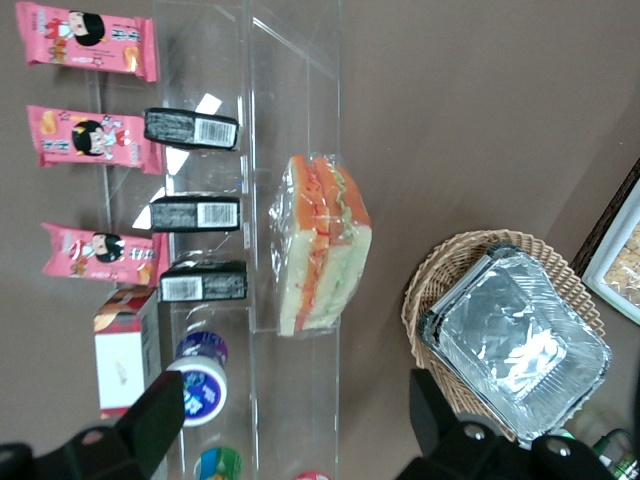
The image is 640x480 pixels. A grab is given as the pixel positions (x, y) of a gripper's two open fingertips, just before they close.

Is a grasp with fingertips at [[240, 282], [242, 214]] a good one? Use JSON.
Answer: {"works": false, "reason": "finger_hits_object"}

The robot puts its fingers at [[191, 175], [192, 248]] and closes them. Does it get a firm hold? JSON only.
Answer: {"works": true}

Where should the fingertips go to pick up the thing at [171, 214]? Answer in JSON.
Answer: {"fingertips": [[200, 184], [203, 239]]}

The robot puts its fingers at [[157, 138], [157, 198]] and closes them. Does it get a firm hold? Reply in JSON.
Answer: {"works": false, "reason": "finger_hits_object"}

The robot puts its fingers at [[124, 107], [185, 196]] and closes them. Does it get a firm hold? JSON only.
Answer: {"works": false, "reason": "slips"}

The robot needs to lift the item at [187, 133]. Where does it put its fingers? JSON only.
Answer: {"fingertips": [[197, 102], [197, 163]]}

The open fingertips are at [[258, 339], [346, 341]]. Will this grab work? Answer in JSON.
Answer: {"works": false, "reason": "slips"}

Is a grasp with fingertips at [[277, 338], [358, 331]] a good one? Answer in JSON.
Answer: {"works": false, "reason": "slips"}

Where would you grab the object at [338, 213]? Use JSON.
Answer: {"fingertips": [[263, 264], [378, 278]]}

